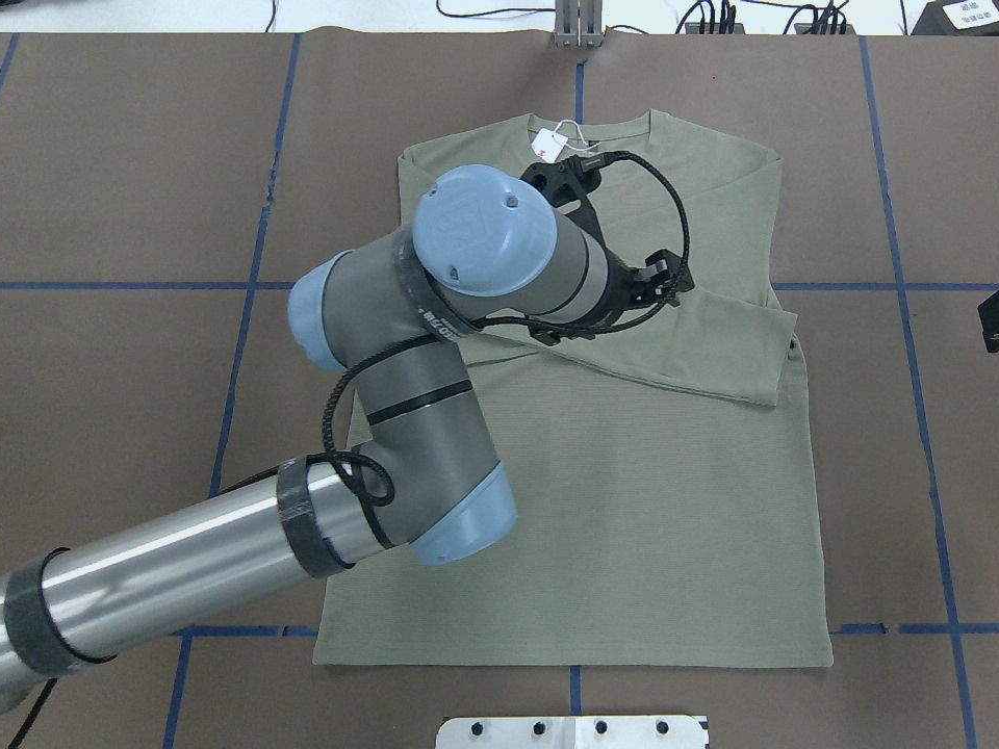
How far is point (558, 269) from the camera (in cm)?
47.4
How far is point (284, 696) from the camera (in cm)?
73.2
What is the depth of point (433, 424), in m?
0.48
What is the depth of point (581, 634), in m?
0.75
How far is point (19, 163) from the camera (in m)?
0.94
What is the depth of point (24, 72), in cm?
101.2
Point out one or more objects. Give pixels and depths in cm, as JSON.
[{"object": "aluminium frame post", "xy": [578, 23], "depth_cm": 99.1}]
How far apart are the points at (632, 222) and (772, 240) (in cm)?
17.9
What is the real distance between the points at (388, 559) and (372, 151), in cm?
53.7
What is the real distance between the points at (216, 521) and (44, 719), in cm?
45.4
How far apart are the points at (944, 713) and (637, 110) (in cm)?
80.4
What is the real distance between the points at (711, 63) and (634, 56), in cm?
10.9
